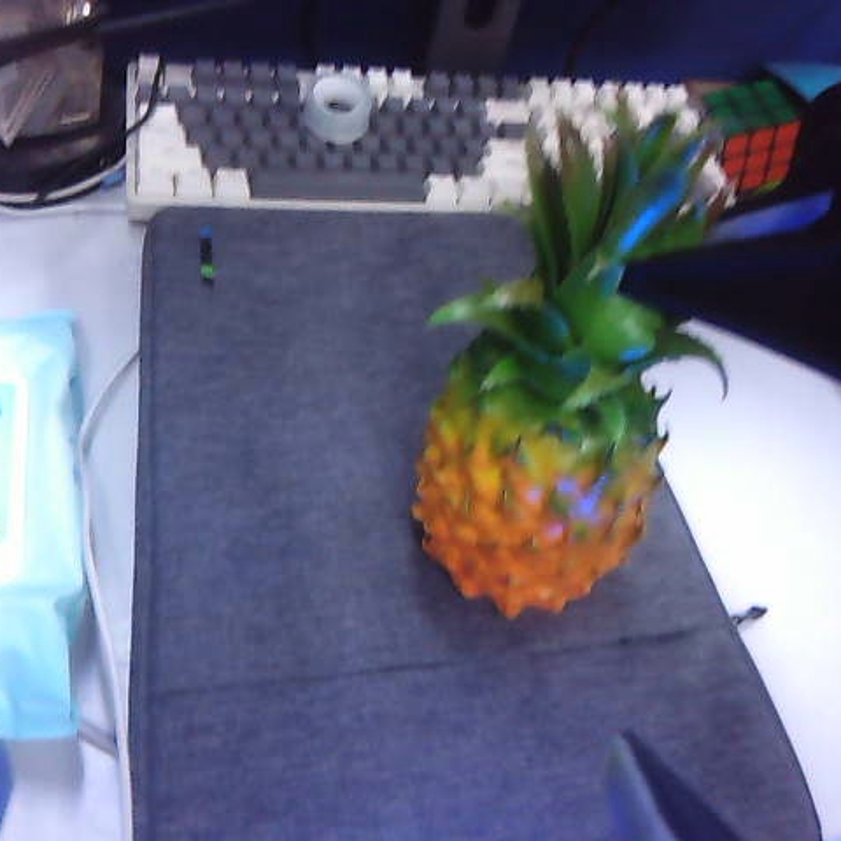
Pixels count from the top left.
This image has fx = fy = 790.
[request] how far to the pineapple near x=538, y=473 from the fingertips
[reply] My estimate: 222 mm.
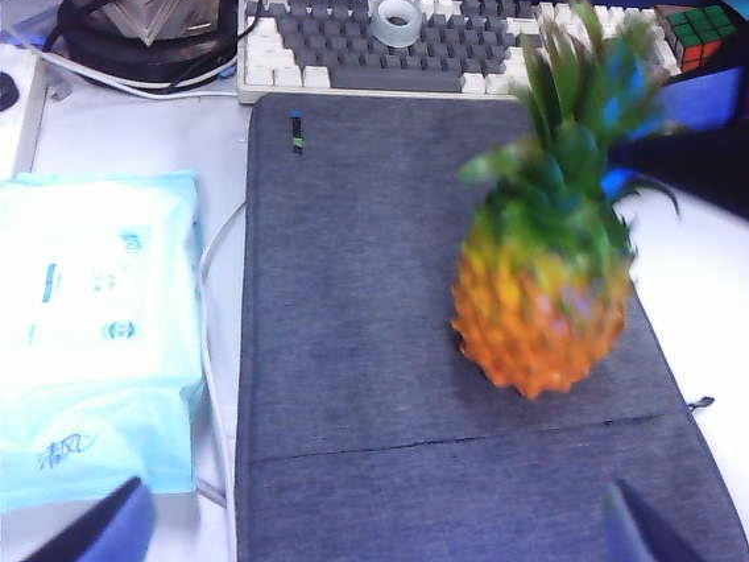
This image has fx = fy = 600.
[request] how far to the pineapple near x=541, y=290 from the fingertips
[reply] My estimate: 223 mm.
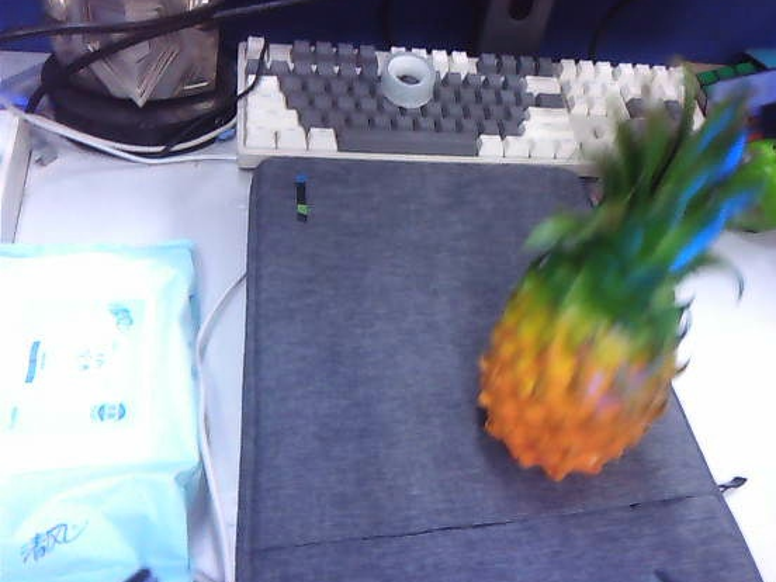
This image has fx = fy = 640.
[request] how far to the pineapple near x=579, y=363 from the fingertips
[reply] My estimate: 221 mm.
